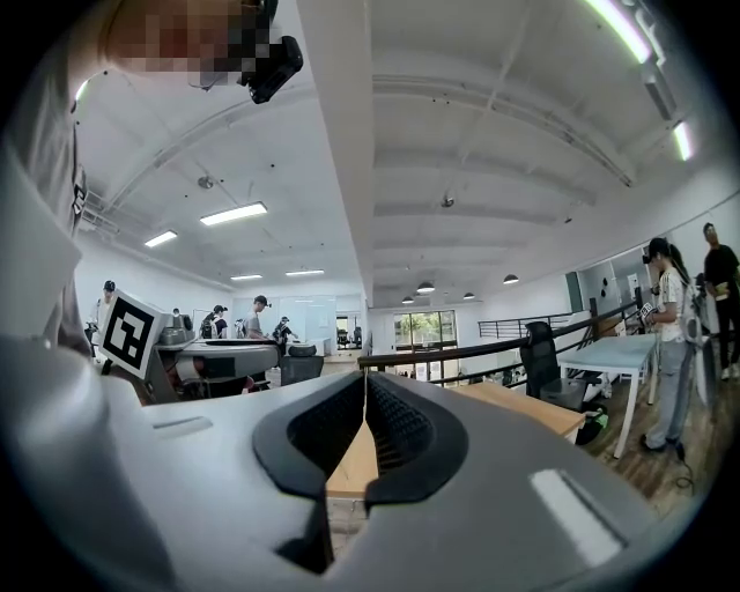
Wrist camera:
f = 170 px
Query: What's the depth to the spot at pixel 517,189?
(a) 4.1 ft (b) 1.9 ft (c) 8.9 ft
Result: c
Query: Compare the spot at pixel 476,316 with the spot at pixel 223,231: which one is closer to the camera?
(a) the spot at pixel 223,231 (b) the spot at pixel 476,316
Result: a
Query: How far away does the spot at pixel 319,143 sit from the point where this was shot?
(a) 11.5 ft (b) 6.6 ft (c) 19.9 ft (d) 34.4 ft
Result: b
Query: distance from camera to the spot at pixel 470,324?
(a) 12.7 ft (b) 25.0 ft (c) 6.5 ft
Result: b
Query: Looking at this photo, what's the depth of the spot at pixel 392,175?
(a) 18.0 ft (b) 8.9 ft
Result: b
